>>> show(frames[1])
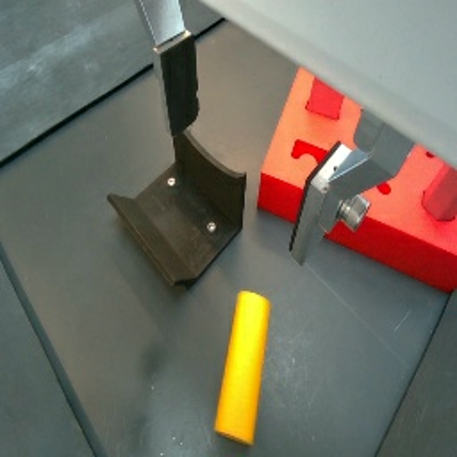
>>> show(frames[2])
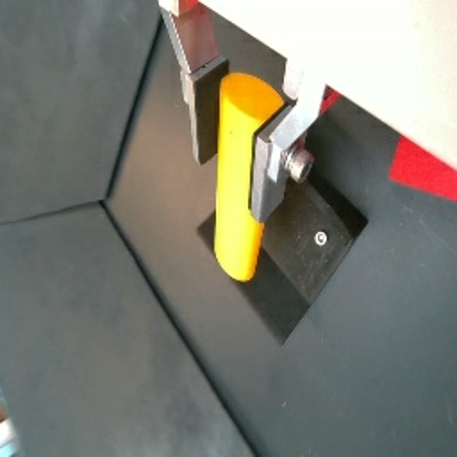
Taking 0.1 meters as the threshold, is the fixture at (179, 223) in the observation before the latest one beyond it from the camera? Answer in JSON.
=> {"estimate": true}
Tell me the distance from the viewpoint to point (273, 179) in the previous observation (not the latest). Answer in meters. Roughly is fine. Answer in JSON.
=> {"estimate_m": 0.32}
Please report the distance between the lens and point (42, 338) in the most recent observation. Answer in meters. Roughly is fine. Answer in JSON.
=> {"estimate_m": 0.37}
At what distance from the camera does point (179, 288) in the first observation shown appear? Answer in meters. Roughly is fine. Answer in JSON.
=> {"estimate_m": 0.31}
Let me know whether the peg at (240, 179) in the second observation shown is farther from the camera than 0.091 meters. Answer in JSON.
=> {"estimate": true}
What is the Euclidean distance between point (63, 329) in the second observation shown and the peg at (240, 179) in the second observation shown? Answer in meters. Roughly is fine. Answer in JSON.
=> {"estimate_m": 0.34}
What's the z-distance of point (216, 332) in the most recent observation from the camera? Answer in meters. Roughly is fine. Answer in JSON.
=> {"estimate_m": 0.34}
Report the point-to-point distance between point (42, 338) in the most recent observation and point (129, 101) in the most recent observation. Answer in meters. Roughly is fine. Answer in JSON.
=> {"estimate_m": 0.26}
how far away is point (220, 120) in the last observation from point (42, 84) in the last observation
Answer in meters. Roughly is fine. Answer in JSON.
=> {"estimate_m": 0.33}
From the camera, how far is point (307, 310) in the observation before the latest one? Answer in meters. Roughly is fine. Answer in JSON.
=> {"estimate_m": 0.30}
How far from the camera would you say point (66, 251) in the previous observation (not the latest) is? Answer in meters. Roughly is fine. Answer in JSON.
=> {"estimate_m": 0.33}
